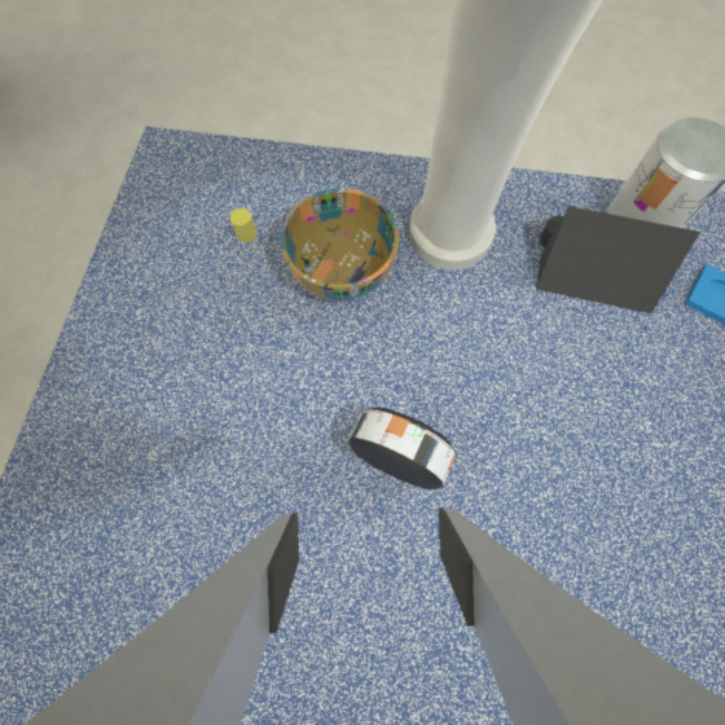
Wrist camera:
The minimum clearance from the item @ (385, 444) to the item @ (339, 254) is 0.112m.
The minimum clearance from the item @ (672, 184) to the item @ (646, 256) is 0.032m.
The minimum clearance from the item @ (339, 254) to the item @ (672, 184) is 0.237m.
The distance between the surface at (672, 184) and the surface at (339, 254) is 0.316m.
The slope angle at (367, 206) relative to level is 84°.
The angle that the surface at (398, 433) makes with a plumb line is 82°.
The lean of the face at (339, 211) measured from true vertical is 16°.
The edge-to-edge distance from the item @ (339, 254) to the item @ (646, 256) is 0.150m.
